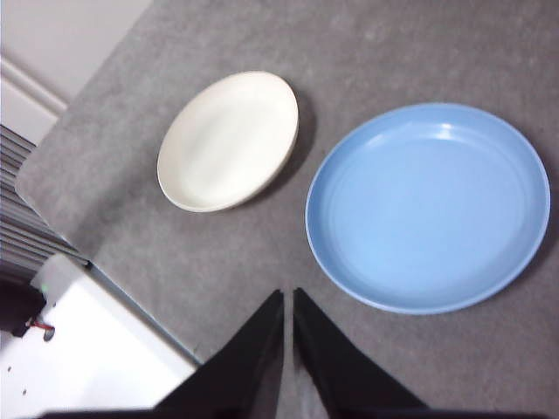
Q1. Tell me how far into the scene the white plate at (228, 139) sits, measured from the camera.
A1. Around 20.0 inches.

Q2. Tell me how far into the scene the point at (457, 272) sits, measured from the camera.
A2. Around 12.5 inches.

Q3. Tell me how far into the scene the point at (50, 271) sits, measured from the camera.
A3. Around 21.5 inches.

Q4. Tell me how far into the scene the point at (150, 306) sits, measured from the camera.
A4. Around 17.5 inches.

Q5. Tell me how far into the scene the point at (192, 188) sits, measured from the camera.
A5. Around 19.2 inches.

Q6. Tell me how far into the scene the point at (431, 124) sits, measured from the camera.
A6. Around 14.8 inches.

